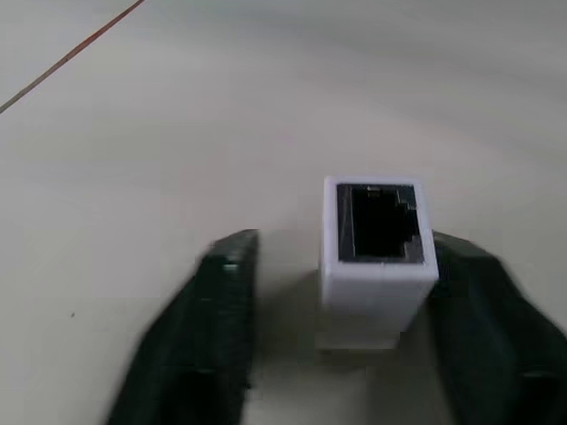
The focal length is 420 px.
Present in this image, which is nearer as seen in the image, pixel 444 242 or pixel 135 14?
pixel 444 242

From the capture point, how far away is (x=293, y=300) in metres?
0.094

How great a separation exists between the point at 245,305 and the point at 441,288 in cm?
3.9

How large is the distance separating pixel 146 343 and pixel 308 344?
1.34 inches

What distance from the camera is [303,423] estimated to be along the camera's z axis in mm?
79

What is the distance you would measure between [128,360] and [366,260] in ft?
0.161

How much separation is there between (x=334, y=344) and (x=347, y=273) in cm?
2.2

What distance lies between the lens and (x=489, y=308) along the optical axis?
0.067m

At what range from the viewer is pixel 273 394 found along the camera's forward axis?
82mm

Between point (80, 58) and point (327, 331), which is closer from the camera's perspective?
point (327, 331)

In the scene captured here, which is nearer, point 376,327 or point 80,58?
point 376,327

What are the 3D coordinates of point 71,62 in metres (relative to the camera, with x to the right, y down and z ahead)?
(-0.076, -0.053, 0.152)

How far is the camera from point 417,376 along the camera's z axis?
0.085m

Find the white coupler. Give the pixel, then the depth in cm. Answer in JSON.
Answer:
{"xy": [377, 247], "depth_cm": 8.4}

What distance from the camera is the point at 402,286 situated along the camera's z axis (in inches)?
2.89

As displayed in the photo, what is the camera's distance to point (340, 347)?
0.087m

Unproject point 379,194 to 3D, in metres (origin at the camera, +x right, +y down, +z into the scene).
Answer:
(0.019, -0.004, 0.083)

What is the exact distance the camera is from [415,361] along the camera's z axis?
8.6 centimetres
